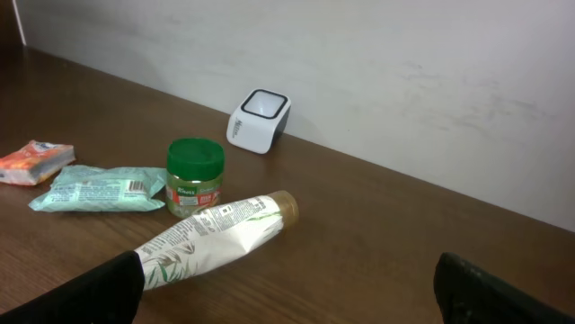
Relative to my gripper, is the tube on the left or the right?
left

Tell me which way, left or right, the TCP should go for the ribbed green lid.
left

What's the approach distance from the fingertips to the ribbed green lid (millimetres)?
237

Estimate the distance between the camera and the tube. Give it in millimetres.
300

